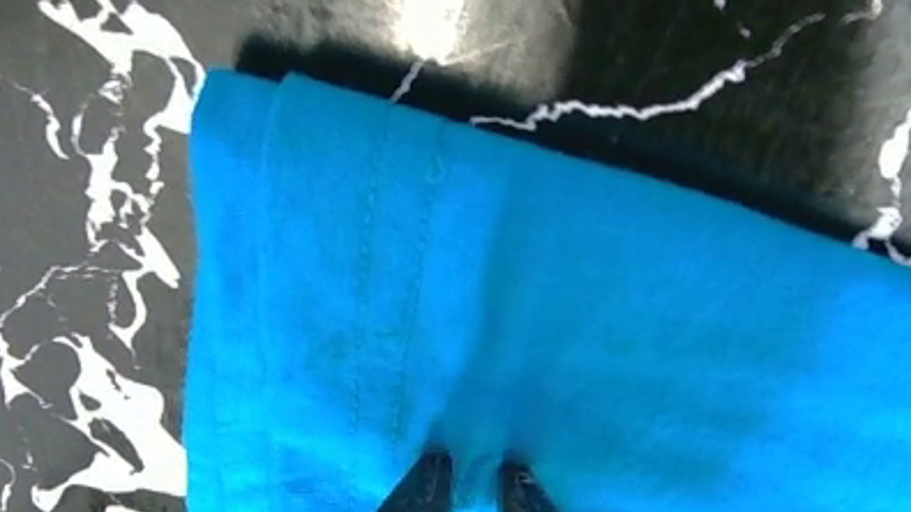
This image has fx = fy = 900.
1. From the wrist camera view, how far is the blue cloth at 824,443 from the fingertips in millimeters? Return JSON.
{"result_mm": 55}
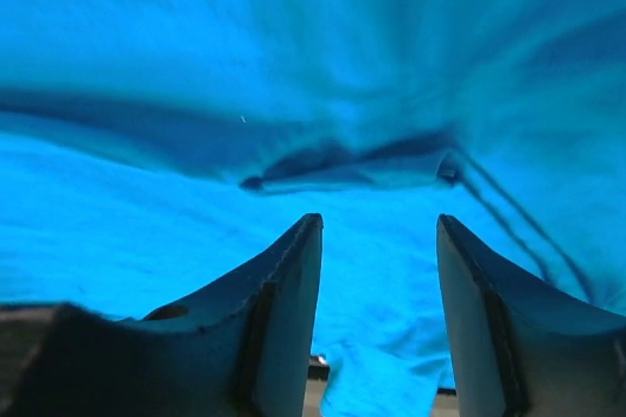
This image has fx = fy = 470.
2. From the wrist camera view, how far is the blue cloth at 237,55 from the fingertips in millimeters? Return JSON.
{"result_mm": 70}
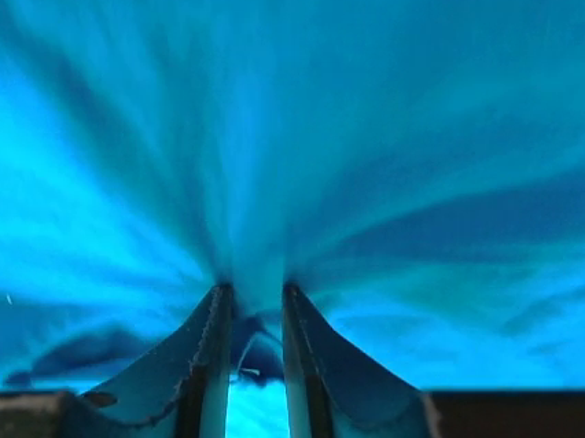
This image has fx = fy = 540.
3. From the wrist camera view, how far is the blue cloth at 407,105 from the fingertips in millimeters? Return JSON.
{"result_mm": 70}
